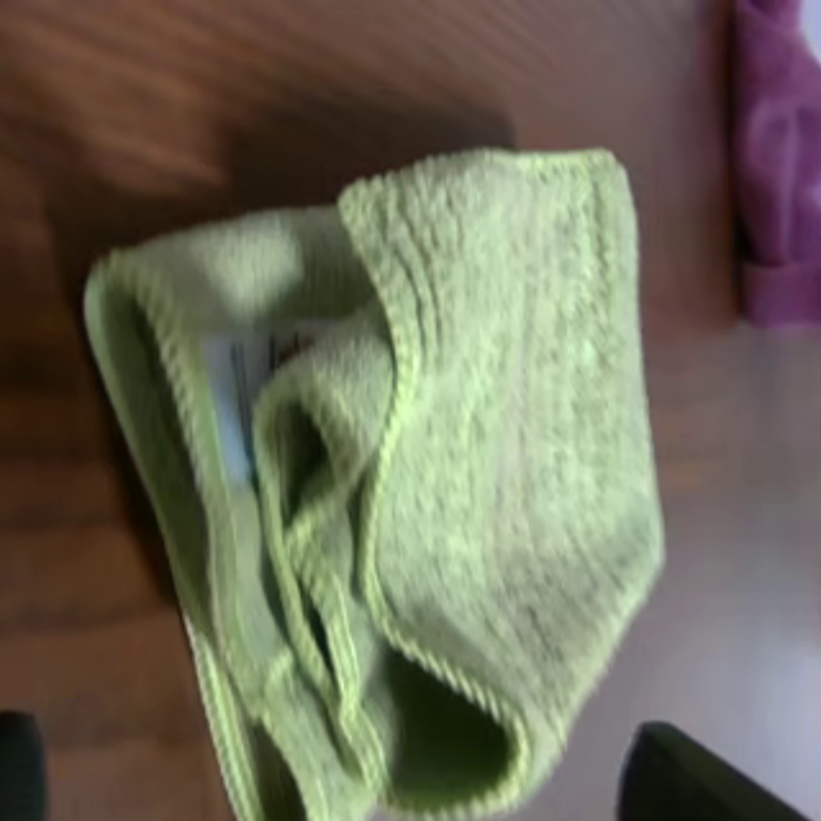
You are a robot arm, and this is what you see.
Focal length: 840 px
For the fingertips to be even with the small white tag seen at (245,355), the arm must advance 4.2 cm.
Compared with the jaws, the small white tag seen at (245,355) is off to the left.
